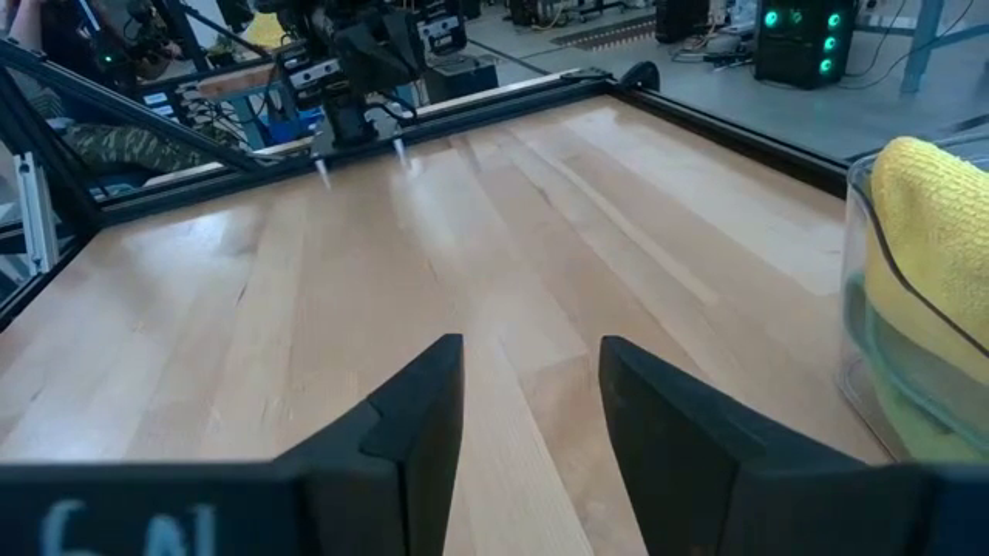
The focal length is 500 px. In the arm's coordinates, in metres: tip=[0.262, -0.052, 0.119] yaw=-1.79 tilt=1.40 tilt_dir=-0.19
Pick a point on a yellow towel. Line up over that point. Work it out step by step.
Yellow towel: at (929, 187)
Where the gripper would land: below the picture
Offset right in the picture ≈ 0.129 m
Offset up in the picture ≈ 0.066 m
Picture right, in the arm's axes = (cos(yaw), sin(yaw)) = (cos(-1.79), sin(-1.79)) = (-0.217, -0.976)
Picture up, in the arm's axes = (-sin(yaw), cos(yaw)) = (0.976, -0.217)
Move = offset right × picture right + offset up × picture up = 0.129 × (-0.217, -0.976) + 0.066 × (0.976, -0.217) = (0.036, -0.140) m
New position = tip + move = (0.262, -0.052) + (0.036, -0.140) = (0.298, -0.192) m
Length of the move = √(0.036² + (-0.140)²) = 0.145 m
Already lined up (within 0.02 m)? 0.145 ≥ 0.02, so no
